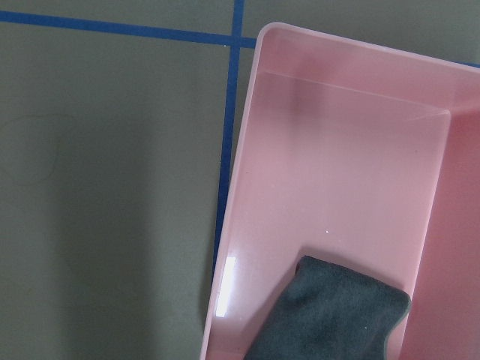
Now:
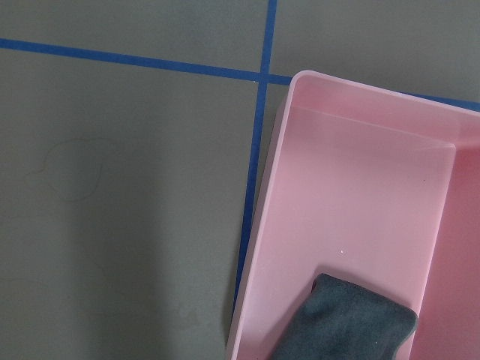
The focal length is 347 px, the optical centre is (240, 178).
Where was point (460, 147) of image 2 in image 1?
[455, 113]
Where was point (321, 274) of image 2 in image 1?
[304, 257]
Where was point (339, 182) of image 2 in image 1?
[322, 156]
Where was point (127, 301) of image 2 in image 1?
[94, 292]
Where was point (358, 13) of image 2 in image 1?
out of view
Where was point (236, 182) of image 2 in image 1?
[209, 159]
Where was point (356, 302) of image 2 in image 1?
[343, 286]
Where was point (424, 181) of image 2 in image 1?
[416, 152]
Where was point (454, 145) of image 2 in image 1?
[449, 112]
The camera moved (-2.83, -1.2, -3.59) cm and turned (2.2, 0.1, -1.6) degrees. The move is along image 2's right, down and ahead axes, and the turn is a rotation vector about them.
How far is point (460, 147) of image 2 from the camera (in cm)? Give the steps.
Match in image 1: (455, 113)
Lens distortion: small
Corrected for the turn = (455, 113) rotated by (-2.2, -0.1, 1.6) degrees = (454, 133)
Disparity in y = 133 - 147 = -14 px
Pixels from centre = 133 - 178 = -45 px
Depth = (focal length * move down - pixels from centre * move ahead) / disparity = (347 * (-1.2) - (-45) * (-3.59)) / (-14) = (-416.4 - 161.55) / (-14) = -577.95 / (-14) = 41.3 cm
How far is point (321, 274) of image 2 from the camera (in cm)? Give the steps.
Match in image 1: (304, 257)
Lens distortion: small
Corrected for the turn = (304, 257) rotated by (-2.2, -0.1, 1.6) degrees = (302, 273)
Disparity in x = 302 - 321 = -19 px
Pixels from centre = 302 - 240 = 62 px
Depth = (focal length * move right - pixels from centre * move ahead) / disparity = (347 * (-2.83) - 62 * (-3.59)) / (-19) = (-982.01 - (-222.58)) / (-19) = -759.43 / (-19) = 40.0 cm
